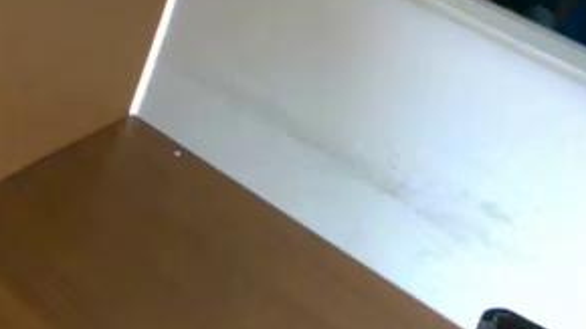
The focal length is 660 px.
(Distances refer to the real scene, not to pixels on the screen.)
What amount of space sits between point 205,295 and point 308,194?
0.260 metres

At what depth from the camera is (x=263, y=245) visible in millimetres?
916

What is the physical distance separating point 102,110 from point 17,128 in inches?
7.93

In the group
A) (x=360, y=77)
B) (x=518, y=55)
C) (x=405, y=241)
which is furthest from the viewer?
(x=405, y=241)

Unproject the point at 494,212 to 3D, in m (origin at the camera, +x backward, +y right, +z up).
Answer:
(-0.896, 0.245, -0.059)

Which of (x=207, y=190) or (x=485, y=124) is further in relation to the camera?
(x=207, y=190)

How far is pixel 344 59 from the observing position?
2.929 ft

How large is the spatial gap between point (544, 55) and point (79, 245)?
0.579m

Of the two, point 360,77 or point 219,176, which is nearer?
point 360,77

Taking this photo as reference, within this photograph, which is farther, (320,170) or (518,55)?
(320,170)

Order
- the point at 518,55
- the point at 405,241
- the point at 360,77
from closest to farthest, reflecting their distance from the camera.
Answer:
the point at 518,55
the point at 360,77
the point at 405,241

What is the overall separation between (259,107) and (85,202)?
0.953ft

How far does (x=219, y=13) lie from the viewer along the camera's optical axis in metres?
0.932

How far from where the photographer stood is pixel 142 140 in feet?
3.247

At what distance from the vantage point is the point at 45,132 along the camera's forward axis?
0.814 meters

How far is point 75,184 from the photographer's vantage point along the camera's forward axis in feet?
2.743

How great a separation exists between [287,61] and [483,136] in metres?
0.266

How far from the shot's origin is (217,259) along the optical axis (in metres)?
0.850

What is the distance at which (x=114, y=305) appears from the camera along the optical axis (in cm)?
70.9

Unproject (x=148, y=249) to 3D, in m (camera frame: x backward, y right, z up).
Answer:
(-0.803, -0.179, -0.105)

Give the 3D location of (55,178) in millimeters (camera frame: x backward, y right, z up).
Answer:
(-825, -310, -20)

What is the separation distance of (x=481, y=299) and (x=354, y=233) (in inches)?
7.14

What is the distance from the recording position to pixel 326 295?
2.919ft
